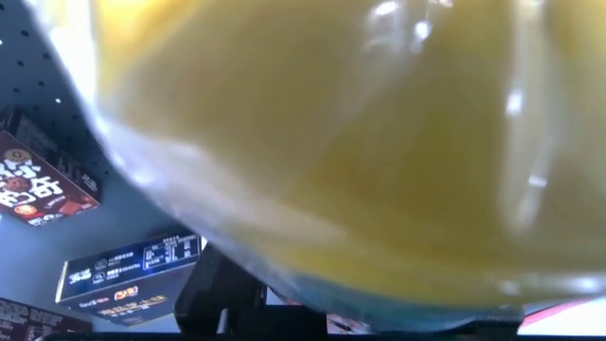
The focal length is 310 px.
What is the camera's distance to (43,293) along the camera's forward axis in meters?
0.36

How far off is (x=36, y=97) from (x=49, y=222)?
0.17m

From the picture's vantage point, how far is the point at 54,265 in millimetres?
377

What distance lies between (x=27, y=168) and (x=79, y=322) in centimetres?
17.1

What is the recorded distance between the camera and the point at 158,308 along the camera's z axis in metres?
0.30

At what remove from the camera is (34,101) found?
329 mm

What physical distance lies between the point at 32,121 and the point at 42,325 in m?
0.21

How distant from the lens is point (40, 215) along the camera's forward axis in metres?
0.39

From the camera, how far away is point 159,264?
251 millimetres

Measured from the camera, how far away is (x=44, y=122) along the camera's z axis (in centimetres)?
35.0

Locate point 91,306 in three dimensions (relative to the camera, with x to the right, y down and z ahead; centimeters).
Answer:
(-17.6, 11.1, 26.0)

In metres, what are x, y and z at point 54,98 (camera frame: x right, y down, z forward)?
(-0.265, -0.080, 0.334)

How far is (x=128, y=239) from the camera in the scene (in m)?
0.39

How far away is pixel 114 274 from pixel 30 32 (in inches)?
9.00

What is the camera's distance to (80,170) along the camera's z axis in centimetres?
39.7

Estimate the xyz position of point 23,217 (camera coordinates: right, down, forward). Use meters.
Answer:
(-0.345, 0.054, 0.387)

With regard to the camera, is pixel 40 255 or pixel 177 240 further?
pixel 40 255

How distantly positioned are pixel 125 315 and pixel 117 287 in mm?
64

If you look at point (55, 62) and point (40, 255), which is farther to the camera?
point (40, 255)

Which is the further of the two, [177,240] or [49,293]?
[49,293]
